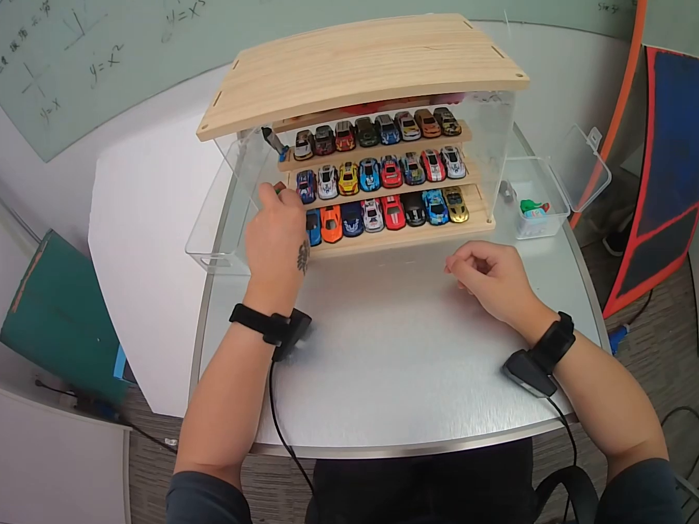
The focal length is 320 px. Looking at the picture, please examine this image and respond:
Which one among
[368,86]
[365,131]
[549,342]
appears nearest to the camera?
[368,86]

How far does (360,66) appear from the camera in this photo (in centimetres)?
26.8

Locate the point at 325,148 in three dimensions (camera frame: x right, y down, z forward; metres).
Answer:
(-0.035, -0.162, 0.436)

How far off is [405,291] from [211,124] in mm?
311

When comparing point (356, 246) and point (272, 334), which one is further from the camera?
point (356, 246)

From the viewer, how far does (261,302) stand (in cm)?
33.7

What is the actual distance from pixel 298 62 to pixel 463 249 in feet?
0.939

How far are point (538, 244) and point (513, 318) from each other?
0.165 meters

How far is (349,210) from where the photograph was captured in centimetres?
47.1

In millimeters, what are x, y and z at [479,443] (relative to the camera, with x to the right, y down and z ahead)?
(154, 217, 312)

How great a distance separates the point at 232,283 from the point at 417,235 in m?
0.299

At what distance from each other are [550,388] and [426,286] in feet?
0.700

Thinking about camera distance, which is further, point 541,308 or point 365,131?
point 365,131

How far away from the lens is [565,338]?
0.283 m

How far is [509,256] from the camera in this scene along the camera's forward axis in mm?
329

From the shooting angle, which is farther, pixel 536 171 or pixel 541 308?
pixel 536 171

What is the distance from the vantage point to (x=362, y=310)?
417 millimetres

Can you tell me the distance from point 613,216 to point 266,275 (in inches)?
56.09

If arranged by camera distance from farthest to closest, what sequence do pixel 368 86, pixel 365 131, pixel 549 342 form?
pixel 365 131 > pixel 549 342 > pixel 368 86

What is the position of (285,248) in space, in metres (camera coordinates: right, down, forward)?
(-0.070, -0.014, 0.344)

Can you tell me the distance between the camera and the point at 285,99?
0.869 ft

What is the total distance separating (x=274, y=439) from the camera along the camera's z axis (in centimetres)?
35.5

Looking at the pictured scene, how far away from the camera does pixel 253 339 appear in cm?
32.5
